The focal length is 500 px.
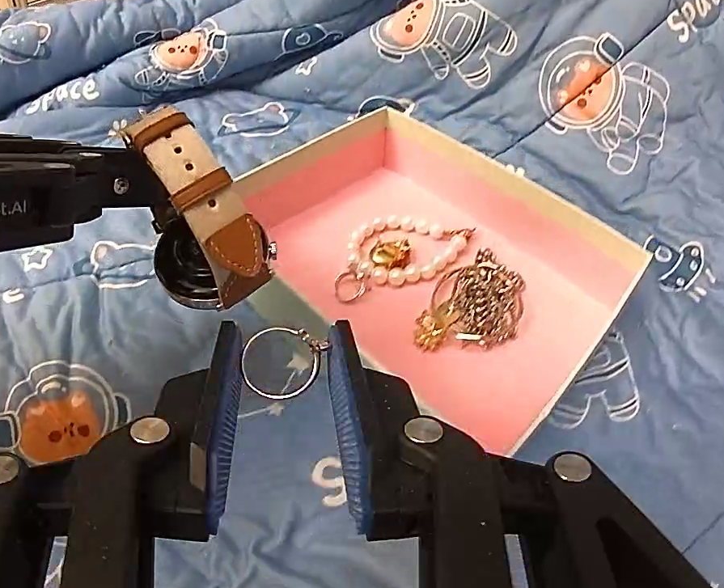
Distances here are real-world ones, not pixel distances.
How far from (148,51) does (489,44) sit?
292 mm

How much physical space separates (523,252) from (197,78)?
0.987ft

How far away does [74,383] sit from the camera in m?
0.222

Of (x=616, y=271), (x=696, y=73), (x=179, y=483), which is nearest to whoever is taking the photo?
(x=179, y=483)

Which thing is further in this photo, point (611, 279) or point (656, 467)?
point (611, 279)

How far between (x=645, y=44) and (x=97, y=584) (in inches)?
15.45

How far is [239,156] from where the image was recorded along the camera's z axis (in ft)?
1.154

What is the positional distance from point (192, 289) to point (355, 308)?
134 millimetres

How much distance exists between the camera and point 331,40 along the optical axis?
390 mm

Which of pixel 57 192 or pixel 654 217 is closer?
pixel 57 192

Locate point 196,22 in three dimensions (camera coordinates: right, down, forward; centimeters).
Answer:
(-14.7, -24.6, 38.5)

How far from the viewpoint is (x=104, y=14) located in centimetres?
34.5

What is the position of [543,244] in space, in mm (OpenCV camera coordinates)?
(110, -26, 286)

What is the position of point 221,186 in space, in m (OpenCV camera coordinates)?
(-0.038, -0.029, 0.127)

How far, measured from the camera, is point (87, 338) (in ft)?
0.790

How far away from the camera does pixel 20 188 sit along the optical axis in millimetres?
88

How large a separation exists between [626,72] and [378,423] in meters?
0.329

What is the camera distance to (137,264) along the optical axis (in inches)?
11.03

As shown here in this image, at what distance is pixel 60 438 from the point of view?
0.201 metres

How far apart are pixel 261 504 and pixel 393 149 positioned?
0.245 meters

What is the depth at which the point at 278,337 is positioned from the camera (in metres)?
0.257

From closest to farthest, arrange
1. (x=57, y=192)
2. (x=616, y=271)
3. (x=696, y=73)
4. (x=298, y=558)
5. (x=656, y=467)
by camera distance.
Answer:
(x=57, y=192), (x=298, y=558), (x=656, y=467), (x=616, y=271), (x=696, y=73)

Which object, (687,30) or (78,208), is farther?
(687,30)
